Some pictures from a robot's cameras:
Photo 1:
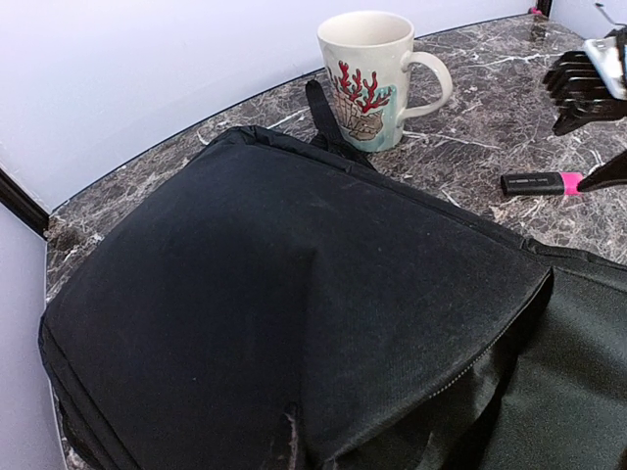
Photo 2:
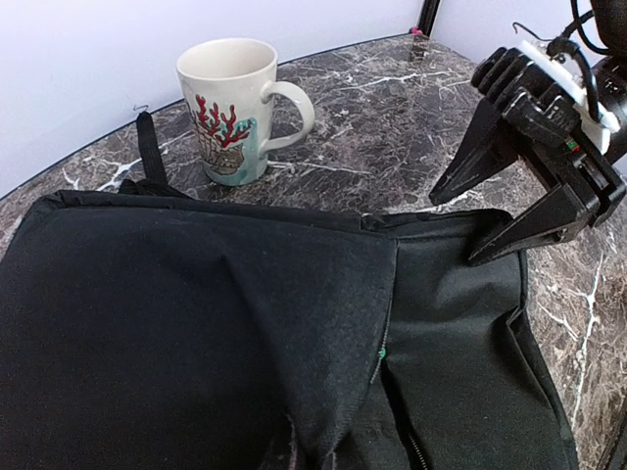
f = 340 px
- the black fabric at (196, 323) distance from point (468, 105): 56.5 centimeters.
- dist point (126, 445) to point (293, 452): 10.9 centimeters.
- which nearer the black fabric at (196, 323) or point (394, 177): The black fabric at (196, 323).
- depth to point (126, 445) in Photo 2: 12.1 centimeters.
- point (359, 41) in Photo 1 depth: 31.0 centimeters.
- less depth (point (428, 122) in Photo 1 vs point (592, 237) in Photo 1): Point (592, 237) in Photo 1.
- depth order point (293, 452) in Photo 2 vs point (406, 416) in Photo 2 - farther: Point (406, 416) in Photo 2.
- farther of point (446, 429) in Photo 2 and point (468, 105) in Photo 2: Point (468, 105) in Photo 2.
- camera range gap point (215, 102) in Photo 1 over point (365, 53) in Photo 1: 22.0 centimeters.
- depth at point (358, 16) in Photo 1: 29.5 centimeters.
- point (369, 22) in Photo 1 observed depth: 29.7 centimeters.
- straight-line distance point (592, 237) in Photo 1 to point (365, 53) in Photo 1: 29.3 centimeters.
